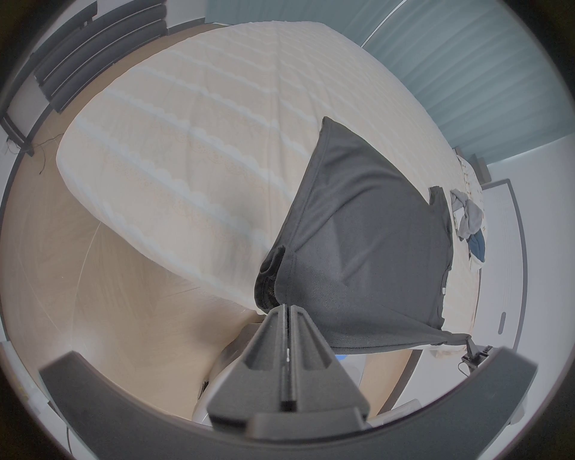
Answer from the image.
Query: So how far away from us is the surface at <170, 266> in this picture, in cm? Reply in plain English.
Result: In this image, the depth of the surface at <170, 266> is roughly 15.8 cm.
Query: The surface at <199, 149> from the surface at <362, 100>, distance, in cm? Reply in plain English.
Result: As the crow flies, the surface at <199, 149> to the surface at <362, 100> is 45.6 cm.
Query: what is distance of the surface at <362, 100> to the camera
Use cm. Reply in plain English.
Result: The range from the camera to the surface at <362, 100> is 33.6 cm.
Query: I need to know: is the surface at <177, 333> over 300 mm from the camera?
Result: Yes.
